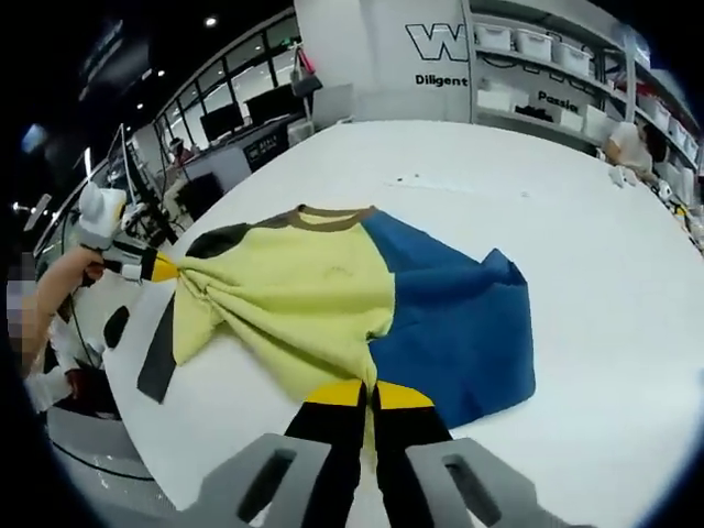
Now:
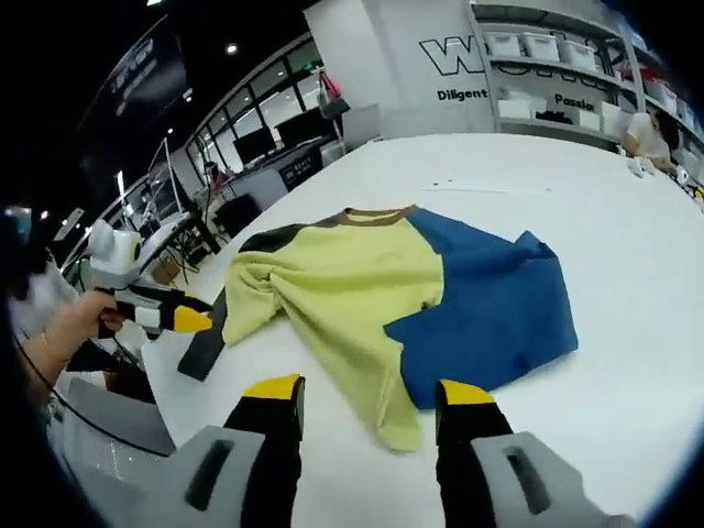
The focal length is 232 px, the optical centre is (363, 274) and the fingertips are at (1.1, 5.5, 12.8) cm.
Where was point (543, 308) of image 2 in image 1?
[504, 346]
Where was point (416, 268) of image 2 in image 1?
[365, 289]
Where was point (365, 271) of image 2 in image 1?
[310, 288]
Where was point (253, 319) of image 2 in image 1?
[200, 337]
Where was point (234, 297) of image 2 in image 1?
[181, 310]
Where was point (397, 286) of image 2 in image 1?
[343, 309]
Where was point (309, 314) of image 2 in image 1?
[256, 333]
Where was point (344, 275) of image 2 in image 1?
[287, 296]
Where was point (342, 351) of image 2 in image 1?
[291, 379]
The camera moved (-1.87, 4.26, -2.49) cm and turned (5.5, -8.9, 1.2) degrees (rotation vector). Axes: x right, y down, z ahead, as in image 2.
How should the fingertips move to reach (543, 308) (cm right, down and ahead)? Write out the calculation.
In image 1: (504, 346)
Lens distortion: too large to triangulate
Depth ≈ 16.6 cm
Right of the camera ≈ 16.7 cm
Down from the camera ≈ 3.1 cm
From the fingertips = (right, down, depth) - fingertips = (16.7, 3.1, 16.6) - (1.1, 5.5, 12.8) = (15.6, -2.4, 3.8) cm
If I closed now, would that point be between the fingertips? no
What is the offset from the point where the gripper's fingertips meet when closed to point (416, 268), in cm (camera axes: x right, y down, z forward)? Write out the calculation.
In image 1: (365, 289)
Lens distortion: small
Without the rotation = (365, 289) rotated by (-5.5, 8.9, -1.2) degrees = (402, 312)
Disparity in y = 312 - 268 = 44 px
Pixels from centre = 312 - 274 = 38 px
Depth = (focal length * move down - pixels from centre * move ahead) / disparity = (232 * 4.26 - 38 * (-2.49)) / 44 = (988.32 - (-94.62)) / 44 = 1082.94 / 44 = 24.6 cm
Right of the camera = (x - centre x) * depth / focal length = (416 - 363) * 24.6 / 232 = 5.6 cm
Down from the camera = (y - centre y) * depth / focal length = (268 - 274) * 24.6 / 232 = -0.6 cm
From the fingertips = (right, down, depth) - fingertips = (5.6, -0.6, 24.6) - (1.1, 5.5, 12.8) = (4.5, -6.1, 11.8) cm
If I closed now, would that point be between the fingertips? no
